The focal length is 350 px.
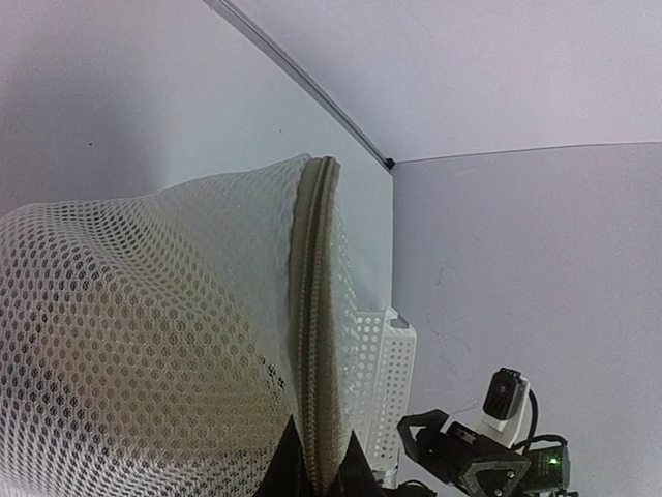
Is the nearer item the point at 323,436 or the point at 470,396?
the point at 323,436

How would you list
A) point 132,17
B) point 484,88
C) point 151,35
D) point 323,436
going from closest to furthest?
point 323,436
point 132,17
point 151,35
point 484,88

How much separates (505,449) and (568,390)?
507mm

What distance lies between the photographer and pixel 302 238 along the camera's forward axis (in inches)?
2.92

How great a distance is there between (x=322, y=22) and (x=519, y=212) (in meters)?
0.60

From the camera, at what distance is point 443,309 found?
793 mm

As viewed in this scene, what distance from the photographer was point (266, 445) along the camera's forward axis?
14.4 centimetres

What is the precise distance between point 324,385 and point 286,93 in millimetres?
479

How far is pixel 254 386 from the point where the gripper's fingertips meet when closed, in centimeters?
6.4

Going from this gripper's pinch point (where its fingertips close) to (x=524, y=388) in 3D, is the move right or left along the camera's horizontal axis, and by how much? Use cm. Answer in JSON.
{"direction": "right", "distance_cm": 21.6}

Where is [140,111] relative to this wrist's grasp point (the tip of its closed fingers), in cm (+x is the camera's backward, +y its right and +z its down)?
(-17.7, -16.0, -16.9)

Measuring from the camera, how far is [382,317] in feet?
1.79

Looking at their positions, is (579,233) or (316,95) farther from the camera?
(579,233)

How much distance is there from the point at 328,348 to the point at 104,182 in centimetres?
25.7

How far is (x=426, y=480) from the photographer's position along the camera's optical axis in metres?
0.72

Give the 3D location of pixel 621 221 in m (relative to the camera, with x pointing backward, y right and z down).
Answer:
(-0.610, 0.686, -0.051)

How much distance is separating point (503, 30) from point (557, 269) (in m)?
0.53

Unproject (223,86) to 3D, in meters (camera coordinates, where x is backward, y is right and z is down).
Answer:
(-0.364, -0.112, -0.177)

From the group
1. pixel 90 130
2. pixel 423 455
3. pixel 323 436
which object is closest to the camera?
pixel 323 436

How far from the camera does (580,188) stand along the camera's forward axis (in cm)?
67.2

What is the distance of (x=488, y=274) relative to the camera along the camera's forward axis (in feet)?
2.48

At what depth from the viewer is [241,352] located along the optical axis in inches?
5.96

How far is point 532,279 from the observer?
0.70 m

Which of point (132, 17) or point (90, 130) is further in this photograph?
point (132, 17)

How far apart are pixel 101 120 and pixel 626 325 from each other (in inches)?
37.76

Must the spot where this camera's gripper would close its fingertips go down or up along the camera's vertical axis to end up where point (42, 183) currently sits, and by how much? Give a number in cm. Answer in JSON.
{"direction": "up", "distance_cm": 9.5}

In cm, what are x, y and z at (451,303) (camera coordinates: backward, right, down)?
(-78.6, 30.2, 14.2)
